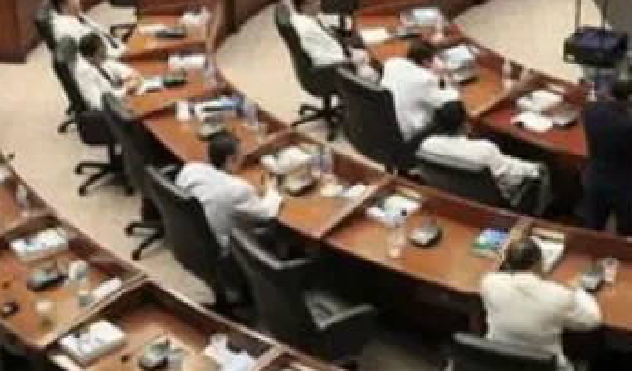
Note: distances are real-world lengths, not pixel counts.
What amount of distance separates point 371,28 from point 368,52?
21.4 inches

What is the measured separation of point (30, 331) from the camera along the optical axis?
6028 millimetres

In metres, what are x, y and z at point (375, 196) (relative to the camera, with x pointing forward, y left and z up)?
(7.32, -0.33, -0.06)

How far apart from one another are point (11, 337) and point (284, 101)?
16.8 feet

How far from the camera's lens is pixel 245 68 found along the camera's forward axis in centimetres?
1160

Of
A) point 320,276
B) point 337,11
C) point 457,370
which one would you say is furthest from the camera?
point 337,11

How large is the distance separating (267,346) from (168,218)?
168 centimetres

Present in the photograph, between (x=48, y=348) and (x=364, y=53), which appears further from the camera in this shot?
(x=364, y=53)

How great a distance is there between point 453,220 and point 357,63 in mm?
2699

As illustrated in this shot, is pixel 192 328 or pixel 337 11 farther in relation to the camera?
pixel 337 11

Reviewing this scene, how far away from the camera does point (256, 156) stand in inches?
309

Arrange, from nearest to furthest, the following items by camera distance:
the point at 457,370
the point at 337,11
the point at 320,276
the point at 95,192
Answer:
the point at 457,370 → the point at 320,276 → the point at 95,192 → the point at 337,11

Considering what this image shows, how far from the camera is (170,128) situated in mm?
8357

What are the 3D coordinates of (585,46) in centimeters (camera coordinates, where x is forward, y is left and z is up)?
(1032, -207, 107)

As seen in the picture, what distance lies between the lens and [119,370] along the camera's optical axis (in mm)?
5761

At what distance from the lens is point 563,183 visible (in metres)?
8.17

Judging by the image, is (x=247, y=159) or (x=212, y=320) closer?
(x=212, y=320)

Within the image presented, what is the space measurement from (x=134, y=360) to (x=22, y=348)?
603 millimetres

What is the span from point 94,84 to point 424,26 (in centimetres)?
264

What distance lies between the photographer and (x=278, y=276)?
20.4 ft

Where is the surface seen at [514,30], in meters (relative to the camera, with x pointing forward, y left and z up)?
(12.32, -1.82, 1.44)

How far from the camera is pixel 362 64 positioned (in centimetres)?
947

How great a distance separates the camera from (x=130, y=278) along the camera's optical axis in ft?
20.8
